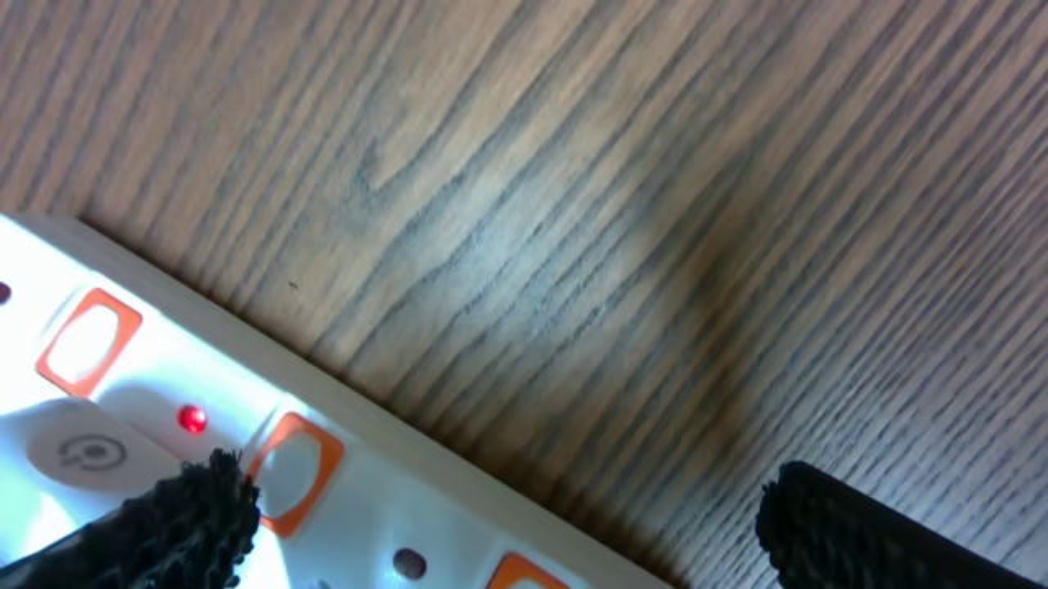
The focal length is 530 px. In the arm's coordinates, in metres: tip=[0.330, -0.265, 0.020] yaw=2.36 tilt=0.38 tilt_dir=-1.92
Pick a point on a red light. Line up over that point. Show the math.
Red light: pixel (190, 416)
Spot straight below the gripper: (538, 433)
Gap right in the image ≈ -0.071 m
Gap up in the image ≈ 0.007 m
Image right, in the arm's axes = (cos(yaw), sin(yaw)) = (cos(2.36), sin(2.36)) = (-0.710, 0.704)
Image up, in the arm's axes = (-sin(yaw), cos(yaw)) = (-0.704, -0.710)
Move = gap right × image right + gap up × image up = -0.071 × (-0.710, 0.704) + 0.007 × (-0.704, -0.710) = (0.045, -0.055) m
New position = tip + move = (0.330, -0.265) + (0.045, -0.055) = (0.375, -0.320) m
Distance to move = √(0.045² + (-0.055)²) = 0.071 m
Lined up before the move (within 0.02 m)? 0.071 ≥ 0.02, so no
